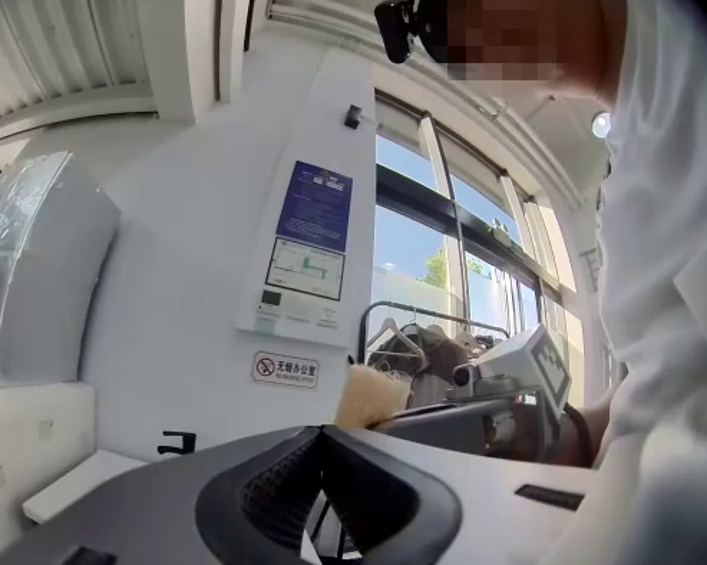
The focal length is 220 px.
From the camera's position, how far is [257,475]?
0.154 ft

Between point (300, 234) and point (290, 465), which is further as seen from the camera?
point (300, 234)

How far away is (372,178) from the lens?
1.202m

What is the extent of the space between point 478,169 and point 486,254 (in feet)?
6.148

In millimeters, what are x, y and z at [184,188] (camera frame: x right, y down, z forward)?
(-726, -452, 766)

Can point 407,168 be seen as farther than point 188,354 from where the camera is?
Yes

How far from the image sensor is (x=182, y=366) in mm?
570

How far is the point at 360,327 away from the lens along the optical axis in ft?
2.840

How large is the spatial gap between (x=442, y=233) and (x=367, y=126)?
1.052 metres

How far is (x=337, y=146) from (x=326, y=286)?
2.852 feet

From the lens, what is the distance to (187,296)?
0.651 meters

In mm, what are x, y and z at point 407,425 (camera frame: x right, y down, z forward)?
(38, 90, 120)

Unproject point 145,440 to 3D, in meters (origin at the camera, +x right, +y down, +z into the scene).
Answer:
(-0.714, 0.535, 0.410)

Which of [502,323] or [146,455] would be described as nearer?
[146,455]

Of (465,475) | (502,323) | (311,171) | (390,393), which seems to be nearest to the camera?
(465,475)

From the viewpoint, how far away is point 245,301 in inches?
28.02

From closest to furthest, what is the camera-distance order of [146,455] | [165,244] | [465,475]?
[465,475]
[146,455]
[165,244]

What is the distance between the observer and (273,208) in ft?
2.892

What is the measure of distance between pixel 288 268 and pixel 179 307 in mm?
441

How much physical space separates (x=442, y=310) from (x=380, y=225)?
77.5cm

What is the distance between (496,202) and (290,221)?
3283 mm

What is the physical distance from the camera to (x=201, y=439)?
1.672 ft

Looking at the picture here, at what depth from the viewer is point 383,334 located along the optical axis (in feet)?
3.092
